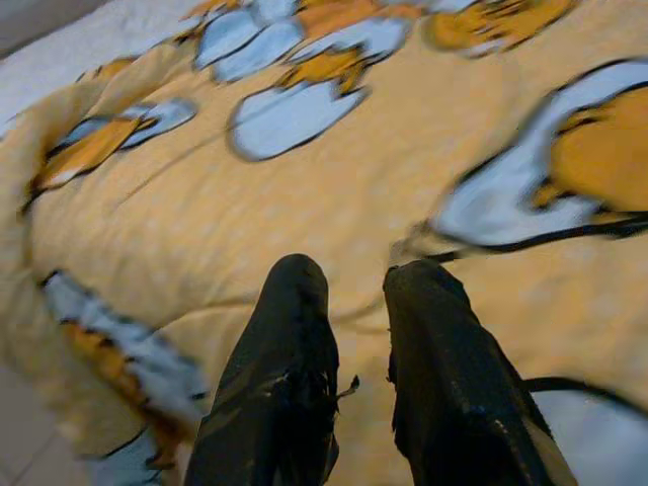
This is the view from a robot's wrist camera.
Operator: Farther one, the point at (263, 222) or the point at (132, 18)? Reply in plain English.
Robot: The point at (132, 18) is deeper.
Operator: how about the point at (381, 126), is it farther than 59 centimetres from the camera
Robot: no
Operator: Give an estimate of the distance between the point at (263, 222) and the point at (464, 69). Roughly is fine. Reply in plain English.
Robot: Roughly 21 centimetres.
Operator: Quick one: depth of the point at (464, 69)? Roughly is fine. Reply in plain English.
Robot: It's about 34 centimetres away.
Operator: The point at (132, 204): less than 20 centimetres from camera?
Robot: no
Operator: between the point at (239, 256) and the point at (559, 17) which is further from camera
Reply in plain English.
Robot: The point at (559, 17), it's more distant.
Operator: How far is the point at (559, 17) located from the point at (381, 126)? Roughly is fine. Reply in plain English.
Robot: Best guess: 19 centimetres.
Operator: Measure the straight-line distance from the point at (239, 256) to the point at (132, 18). Roughly is fine. Reply in plain English.
Robot: approx 102 centimetres
